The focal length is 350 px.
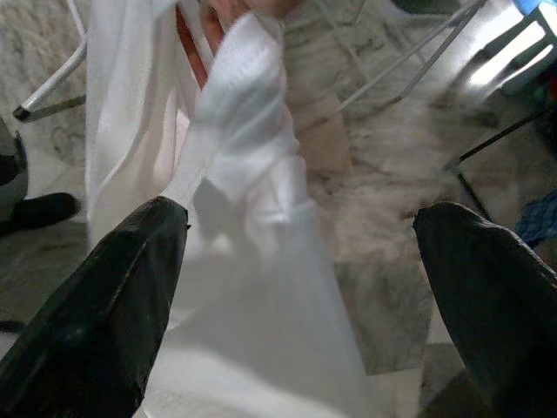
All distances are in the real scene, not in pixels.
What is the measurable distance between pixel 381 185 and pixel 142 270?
1.124 m

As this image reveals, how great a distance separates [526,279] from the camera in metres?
0.064

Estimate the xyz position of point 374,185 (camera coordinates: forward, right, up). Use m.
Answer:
(1.119, 0.307, 0.061)

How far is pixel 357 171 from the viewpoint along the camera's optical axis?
1.116m

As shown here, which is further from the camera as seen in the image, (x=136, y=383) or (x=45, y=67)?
(x=45, y=67)

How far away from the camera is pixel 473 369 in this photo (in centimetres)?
7.8

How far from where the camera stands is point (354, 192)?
108.0 centimetres

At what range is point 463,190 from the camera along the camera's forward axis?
1.248m

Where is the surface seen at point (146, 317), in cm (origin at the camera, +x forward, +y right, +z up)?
(7.3, -2.7, -2.3)

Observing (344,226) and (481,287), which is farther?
(344,226)

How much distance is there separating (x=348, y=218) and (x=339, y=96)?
45.0cm

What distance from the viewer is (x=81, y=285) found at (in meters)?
0.062

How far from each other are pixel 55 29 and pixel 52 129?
1.009 ft

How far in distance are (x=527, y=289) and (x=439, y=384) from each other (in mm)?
1054

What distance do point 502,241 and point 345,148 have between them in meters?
1.090

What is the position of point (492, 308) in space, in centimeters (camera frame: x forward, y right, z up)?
(6.9, 4.2, -2.0)

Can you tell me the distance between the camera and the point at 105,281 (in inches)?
2.44

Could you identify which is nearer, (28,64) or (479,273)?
(479,273)

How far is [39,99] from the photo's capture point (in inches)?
33.94

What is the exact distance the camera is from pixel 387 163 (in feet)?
3.866
